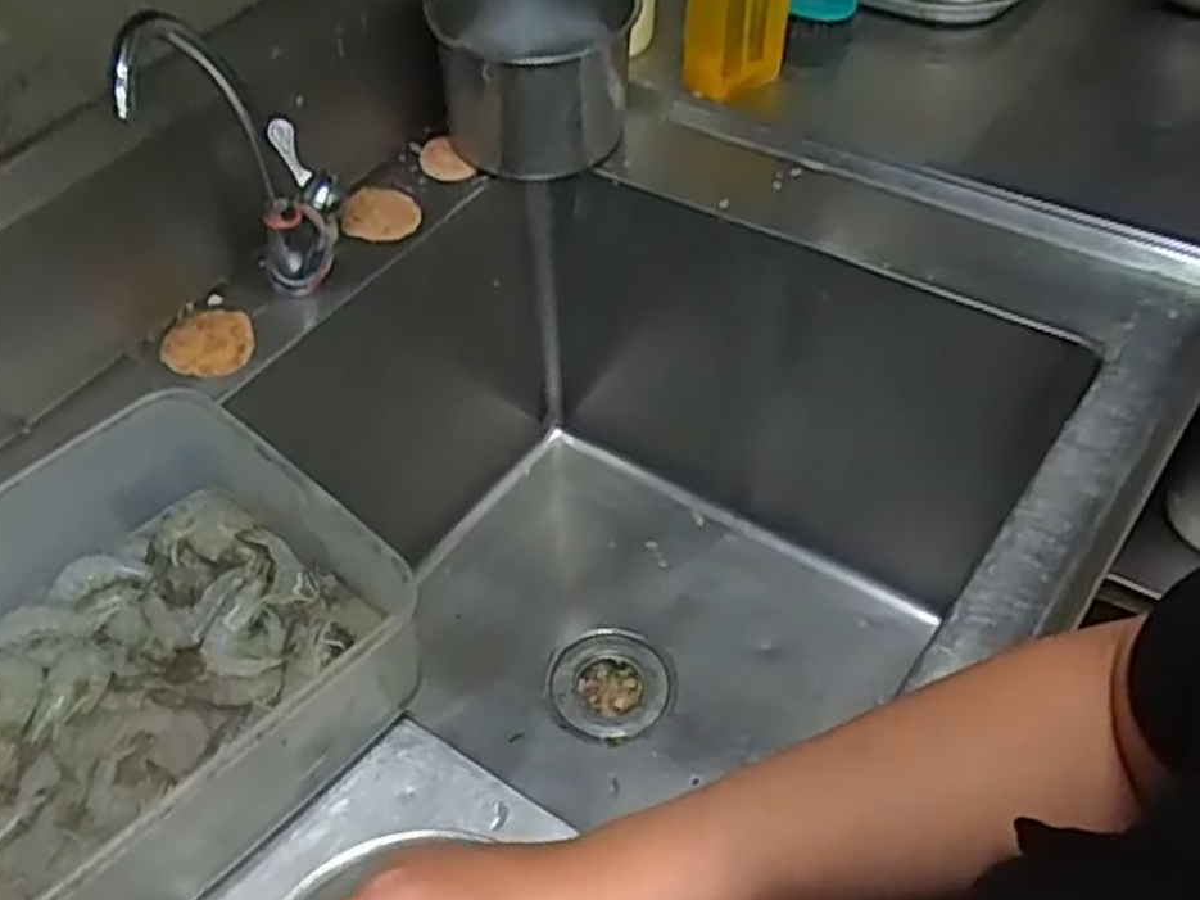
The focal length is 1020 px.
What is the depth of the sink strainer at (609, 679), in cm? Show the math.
Edges: (545, 685), (672, 685)
Actual size ≈ 12.4 cm
Size in pixels = 672 - 545 = 127 px
Distance from the camera = focal length * actual size / size in pixels = 1020 * 12.4 / 127 = 99.6 cm
